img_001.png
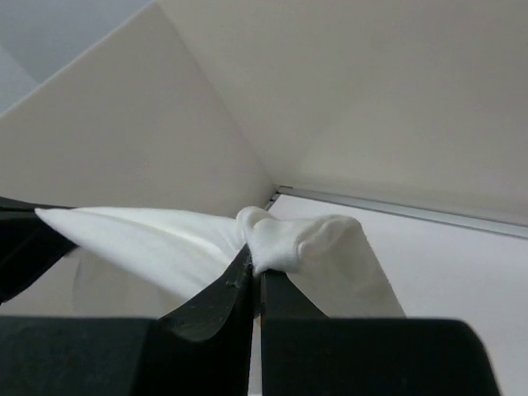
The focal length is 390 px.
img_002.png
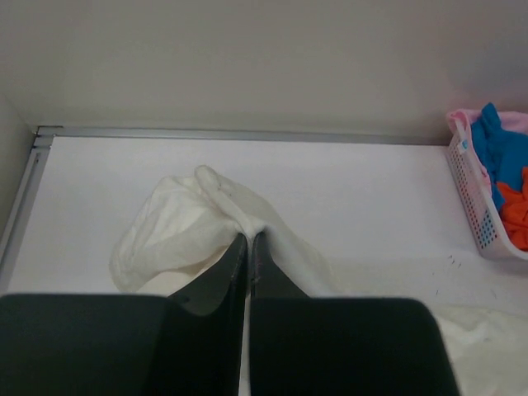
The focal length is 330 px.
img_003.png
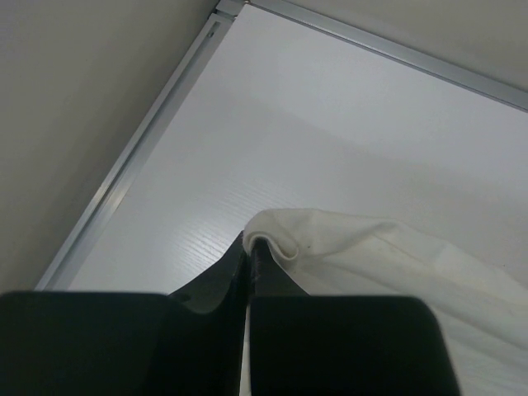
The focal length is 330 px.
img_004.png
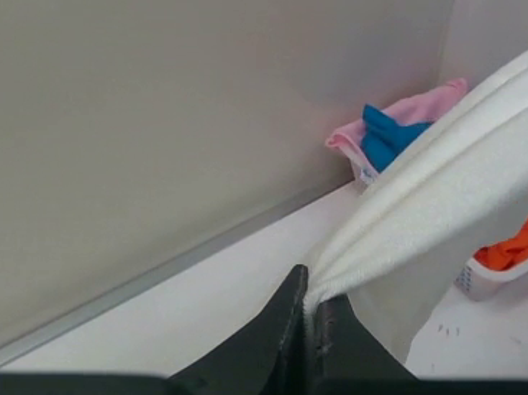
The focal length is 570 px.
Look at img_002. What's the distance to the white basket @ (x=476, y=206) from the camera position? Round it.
~0.66 metres
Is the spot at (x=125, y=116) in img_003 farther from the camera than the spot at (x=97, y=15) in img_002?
No
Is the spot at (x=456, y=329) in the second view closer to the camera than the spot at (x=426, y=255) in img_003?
No
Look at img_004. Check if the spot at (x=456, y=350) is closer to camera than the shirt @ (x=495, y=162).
No
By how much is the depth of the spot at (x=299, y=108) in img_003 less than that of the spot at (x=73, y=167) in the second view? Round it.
0.25 metres
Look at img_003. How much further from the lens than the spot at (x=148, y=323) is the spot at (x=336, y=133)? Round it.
~0.34 metres
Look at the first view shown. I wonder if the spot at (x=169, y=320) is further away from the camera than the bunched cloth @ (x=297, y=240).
No
